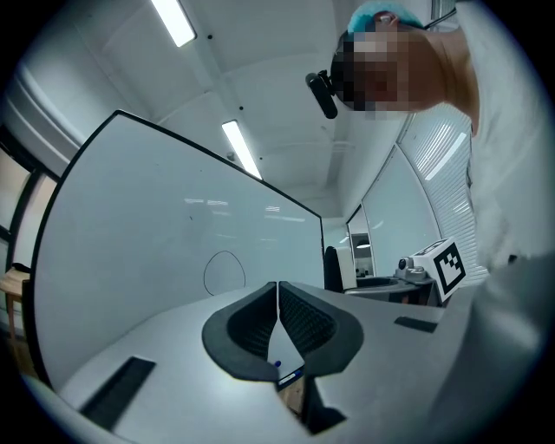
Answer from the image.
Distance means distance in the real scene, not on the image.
distance between the spot at (316, 166) and the spot at (312, 137) = 0.7 metres
nearest pick (the spot at (368, 207), the spot at (312, 137)) = the spot at (368, 207)
the spot at (310, 215) vs the spot at (280, 178) closest = the spot at (310, 215)
depth diff the spot at (186, 124) - the spot at (338, 252) = 1.3 metres
the spot at (316, 166) distance from viewpoint = 2.6 metres
3D dist the spot at (186, 124) to the spot at (338, 252) = 2.5 metres
